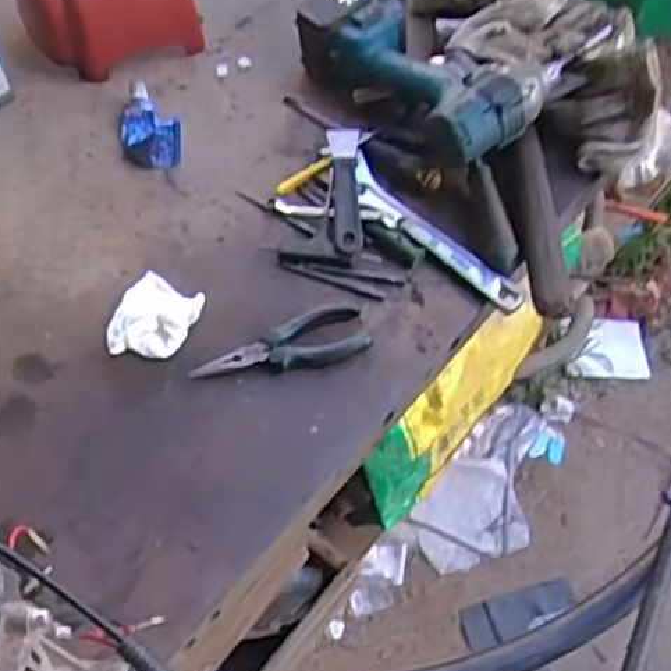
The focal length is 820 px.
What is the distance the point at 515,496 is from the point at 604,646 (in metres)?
0.298

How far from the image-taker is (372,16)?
0.840 m

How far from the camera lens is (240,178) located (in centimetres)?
82.2

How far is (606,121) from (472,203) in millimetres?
166

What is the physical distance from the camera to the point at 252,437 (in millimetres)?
671

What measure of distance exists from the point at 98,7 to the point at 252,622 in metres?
0.715

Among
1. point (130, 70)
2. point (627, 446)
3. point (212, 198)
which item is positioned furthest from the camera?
point (627, 446)

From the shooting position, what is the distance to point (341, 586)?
1070 millimetres

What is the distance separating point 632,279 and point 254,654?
3.975 ft

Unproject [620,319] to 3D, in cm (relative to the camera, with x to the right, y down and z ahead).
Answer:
(60.2, -3.2, 178.9)

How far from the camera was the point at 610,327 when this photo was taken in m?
1.716

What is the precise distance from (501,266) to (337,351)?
179 millimetres

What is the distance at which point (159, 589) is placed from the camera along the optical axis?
1.988ft

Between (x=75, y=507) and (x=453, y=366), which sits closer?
(x=75, y=507)

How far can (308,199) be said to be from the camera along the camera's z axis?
804 millimetres

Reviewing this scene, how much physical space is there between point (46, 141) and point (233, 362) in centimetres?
32.7

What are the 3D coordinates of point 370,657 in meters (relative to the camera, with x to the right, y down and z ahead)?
(0.061, 0.553, 1.384)

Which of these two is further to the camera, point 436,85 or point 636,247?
point 636,247

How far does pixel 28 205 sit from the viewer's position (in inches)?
30.72

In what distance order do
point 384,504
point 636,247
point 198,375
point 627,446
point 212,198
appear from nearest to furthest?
point 198,375, point 212,198, point 384,504, point 627,446, point 636,247

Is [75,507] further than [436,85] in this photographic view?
No

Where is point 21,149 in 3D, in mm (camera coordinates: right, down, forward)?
(-315, -186, 820)

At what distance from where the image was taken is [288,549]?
39.43 inches
